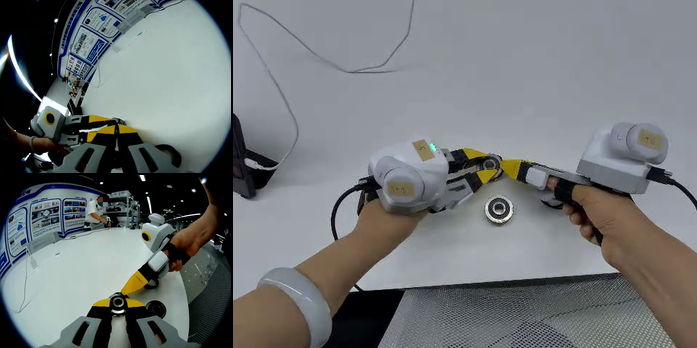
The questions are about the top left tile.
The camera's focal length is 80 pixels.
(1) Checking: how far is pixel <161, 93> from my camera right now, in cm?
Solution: 10.7
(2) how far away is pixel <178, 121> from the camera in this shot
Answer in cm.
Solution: 6.5
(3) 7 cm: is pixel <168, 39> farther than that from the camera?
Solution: Yes
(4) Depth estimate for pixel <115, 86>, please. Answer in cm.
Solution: 25.3
